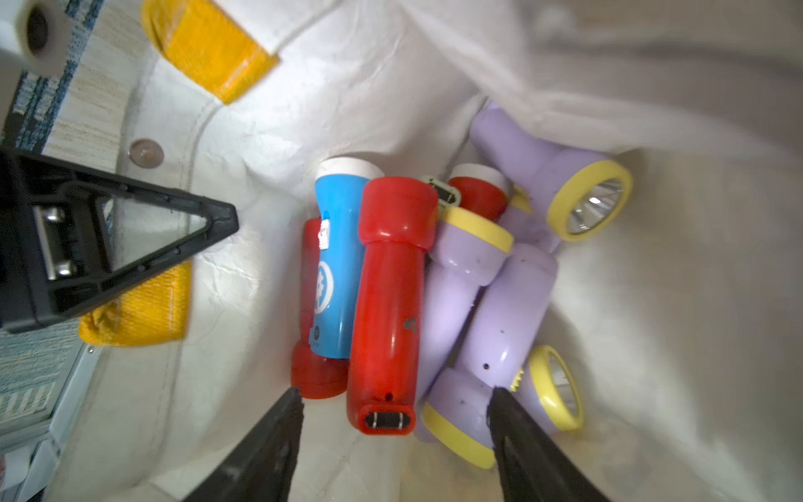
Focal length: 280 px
What distance lies between the red flashlight at (386, 305) and the tips of the gripper? Tell me briefly.
Answer:
I estimate 5.0 cm.
What distance lies between the blue flashlight at (336, 270) and the tips of the gripper? Tell me briefly.
Answer:
I estimate 9.2 cm.
